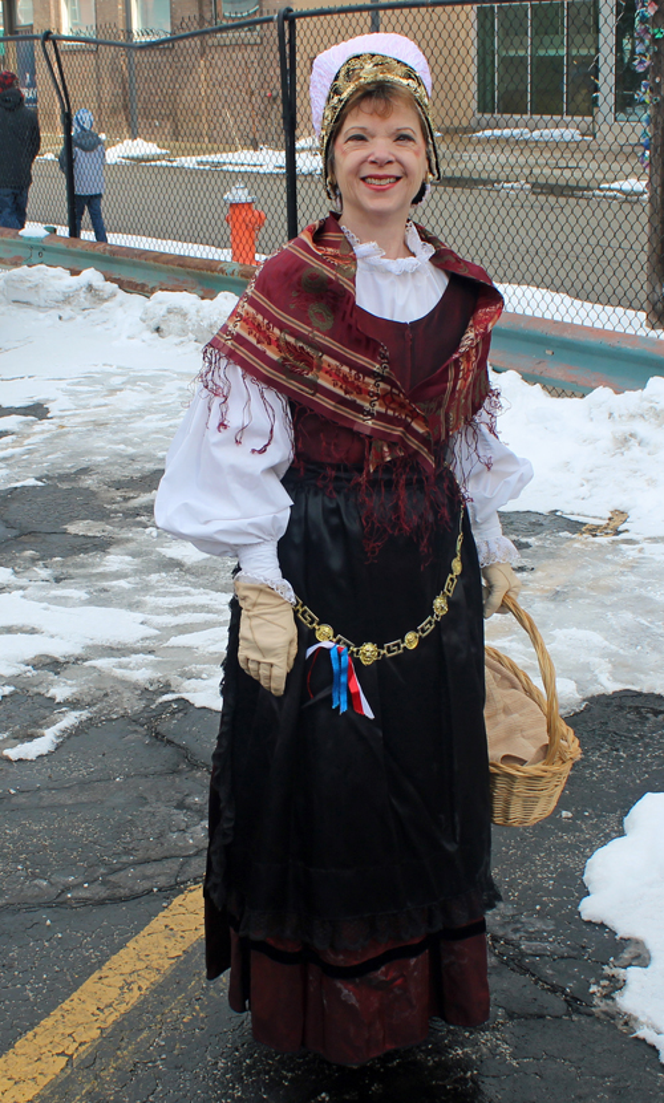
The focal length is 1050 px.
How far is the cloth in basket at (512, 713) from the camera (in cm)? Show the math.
Endpoints: (490, 647), (500, 762)
Real size: about 26.2 cm
Size in pixels = sqrt((500 - 490)^2 + (762 - 647)^2) = 115 px
Distance = focal length * real size / size in pixels = 1050 * 26.2 / 115 = 239.2 cm
